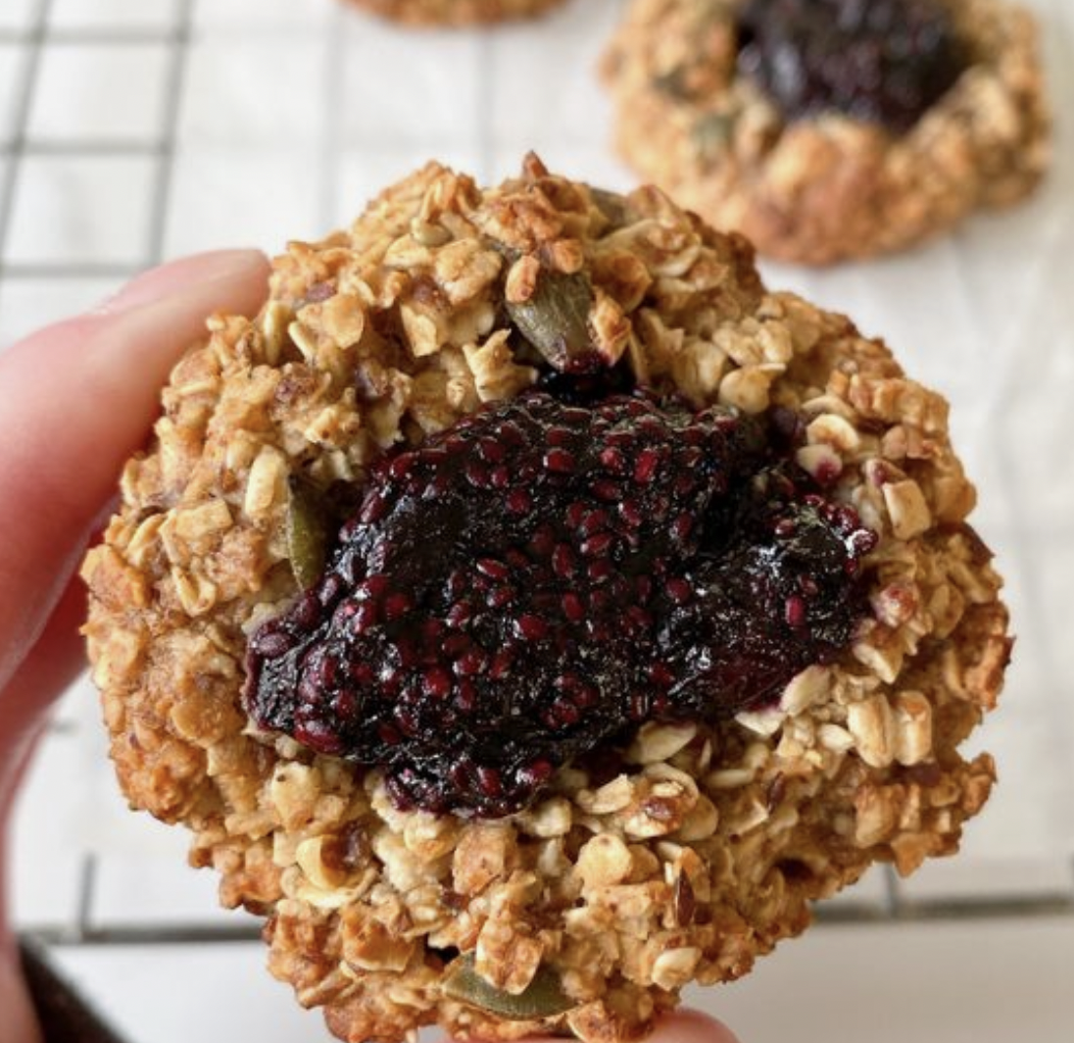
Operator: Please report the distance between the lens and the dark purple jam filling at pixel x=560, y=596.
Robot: 17.3 cm
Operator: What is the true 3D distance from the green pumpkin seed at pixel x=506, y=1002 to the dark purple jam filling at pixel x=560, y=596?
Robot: 3.0 cm
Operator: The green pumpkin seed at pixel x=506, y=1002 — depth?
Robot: 17.4 cm
